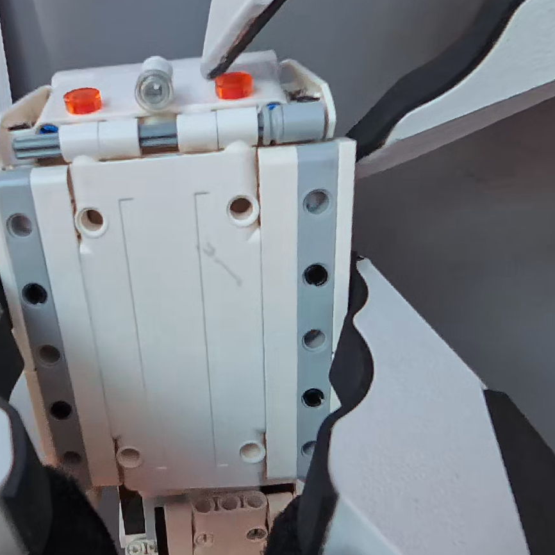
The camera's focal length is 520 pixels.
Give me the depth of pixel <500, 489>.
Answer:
I'd estimate 3.1 inches.
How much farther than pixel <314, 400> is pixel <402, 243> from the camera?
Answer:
Approximately 4.4 inches.
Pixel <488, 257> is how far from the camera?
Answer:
The camera is 10.2 inches from pixel <488, 257>.
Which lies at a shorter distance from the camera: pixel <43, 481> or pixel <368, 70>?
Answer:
Pixel <43, 481> is in front.
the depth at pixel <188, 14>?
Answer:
About 7.0 inches.
